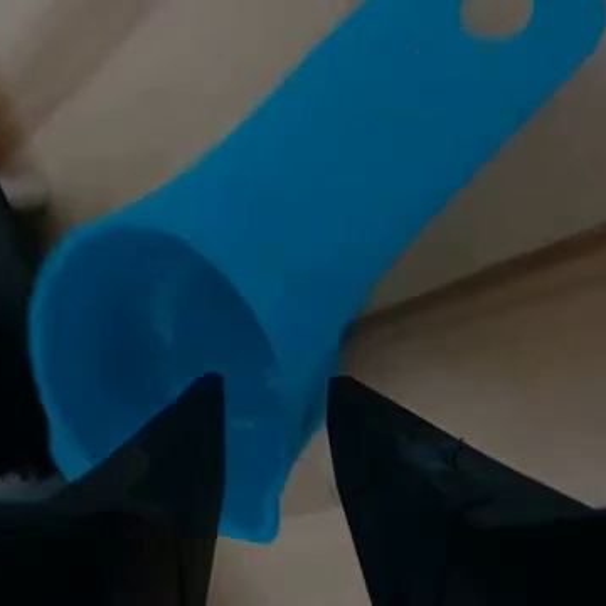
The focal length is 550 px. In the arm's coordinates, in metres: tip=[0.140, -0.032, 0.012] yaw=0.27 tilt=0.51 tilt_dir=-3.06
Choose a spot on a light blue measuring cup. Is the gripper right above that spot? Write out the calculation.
Light blue measuring cup: at (248, 253)
Going straight down, the gripper lands at: (284, 404)
Offset right in the picture ≈ -0.007 m
Offset up in the picture ≈ 0.030 m
Picture right, in the arm's axes = (cos(yaw), sin(yaw)) = (cos(0.27), sin(0.27)) = (0.964, 0.267)
Picture up, in the arm's axes = (-sin(yaw), cos(yaw)) = (-0.267, 0.964)
Move = offset right · picture right + offset up · picture up = -0.007 · (0.964, 0.267) + 0.030 · (-0.267, 0.964) = (-0.015, 0.027) m
Goal = tip + move = (0.140, -0.032) + (-0.015, 0.027) = (0.125, -0.005) m
Distance to move = √((-0.015)² + 0.027²) = 0.031 m
Lined up (within 0.02 m)? 0.031 ≥ 0.02, so no
